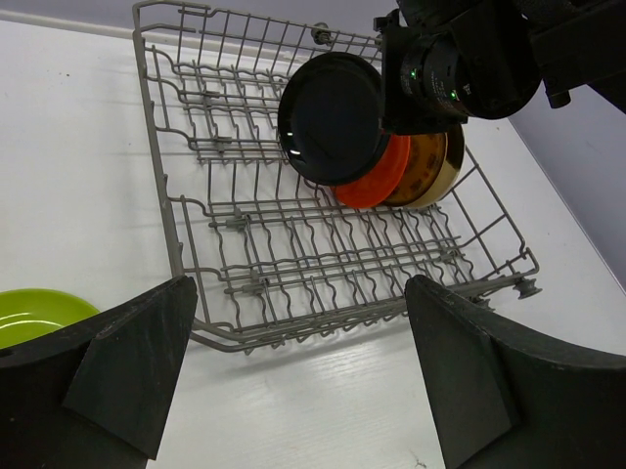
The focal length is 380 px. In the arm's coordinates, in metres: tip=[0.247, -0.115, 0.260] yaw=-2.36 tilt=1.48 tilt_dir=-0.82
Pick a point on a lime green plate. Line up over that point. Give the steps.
Lime green plate: at (39, 313)
Spot straight below the gripper: (214, 401)
Offset right in the image ≈ -0.159 m
Offset up in the image ≈ 0.059 m
Image right, in the arm's axes = (cos(yaw), sin(yaw)) = (cos(-2.36), sin(-2.36)) = (-0.710, -0.704)
Image up, in the arm's axes = (-sin(yaw), cos(yaw)) = (0.704, -0.710)
Move = offset right * image right + offset up * image up = -0.159 * (-0.710, -0.704) + 0.059 * (0.704, -0.710) = (0.154, 0.070) m
Goal = tip + move = (0.247, -0.115) + (0.154, 0.070) = (0.401, -0.045) m
Distance to move = sqrt(0.154^2 + 0.070^2) = 0.169 m
Already lined up (within 0.02 m)? 0.169 >= 0.02, so no
